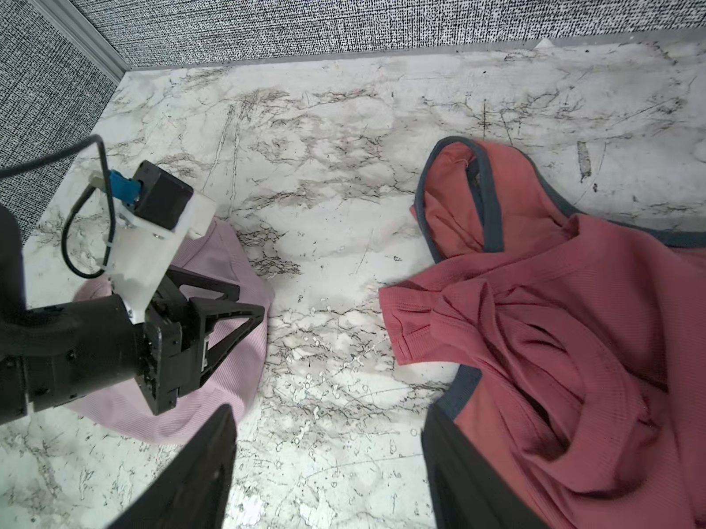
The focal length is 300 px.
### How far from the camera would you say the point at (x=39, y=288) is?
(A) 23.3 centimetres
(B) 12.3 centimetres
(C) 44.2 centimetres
C

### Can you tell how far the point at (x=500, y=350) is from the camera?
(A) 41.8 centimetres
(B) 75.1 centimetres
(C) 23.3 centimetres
C

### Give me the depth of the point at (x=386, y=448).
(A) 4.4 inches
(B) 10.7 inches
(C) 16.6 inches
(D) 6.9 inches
B

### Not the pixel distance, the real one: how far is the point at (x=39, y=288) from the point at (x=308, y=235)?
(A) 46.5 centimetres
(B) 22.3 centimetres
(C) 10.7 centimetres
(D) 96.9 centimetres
A

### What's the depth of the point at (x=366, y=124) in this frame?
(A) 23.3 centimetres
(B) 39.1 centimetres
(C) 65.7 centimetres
B

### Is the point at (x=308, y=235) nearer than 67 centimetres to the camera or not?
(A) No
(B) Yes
B

